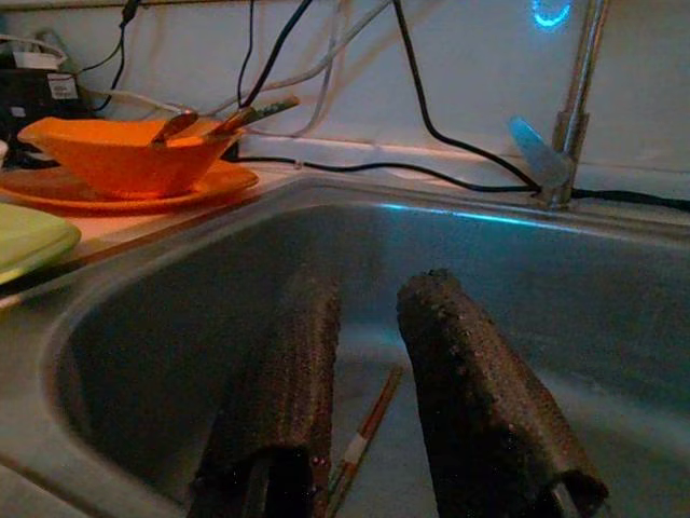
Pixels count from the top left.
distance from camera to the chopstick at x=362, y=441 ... 36.5 cm
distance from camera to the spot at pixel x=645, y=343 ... 36.8 cm
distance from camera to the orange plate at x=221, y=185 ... 40.6 cm
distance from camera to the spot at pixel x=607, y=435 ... 37.5 cm
